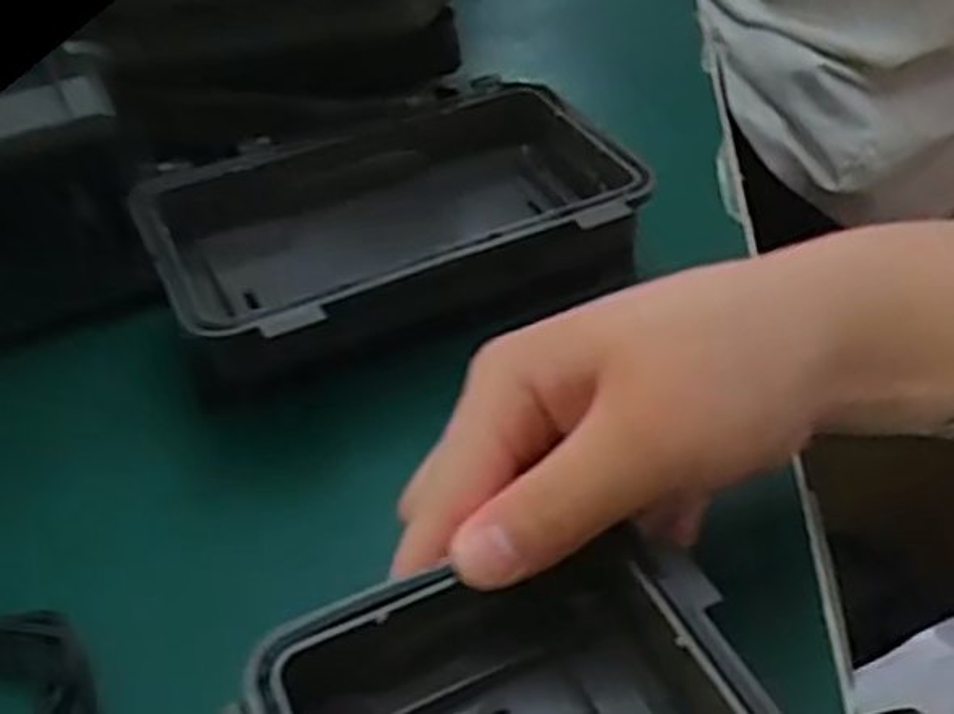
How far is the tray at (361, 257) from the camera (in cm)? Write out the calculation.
Endpoints: (169, 305), (626, 149)
Actual size ≈ 17.9 cm
Apparent size = sqrt((626 - 169)^2 + (305 - 149)^2) = 483 px
Focal length ≈ 1000 px
Distance = focal length * actual size / apparent size = 1000 * 17.9 / 483 = 37.1 cm
